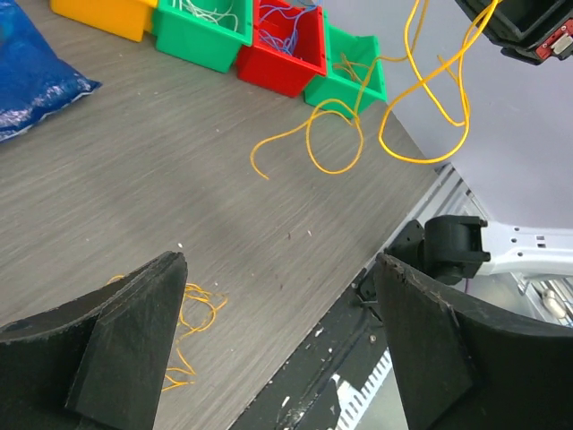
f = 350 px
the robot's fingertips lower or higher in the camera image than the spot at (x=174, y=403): higher
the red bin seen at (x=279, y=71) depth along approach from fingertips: 16.2in
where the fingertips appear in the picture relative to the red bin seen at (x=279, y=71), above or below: below
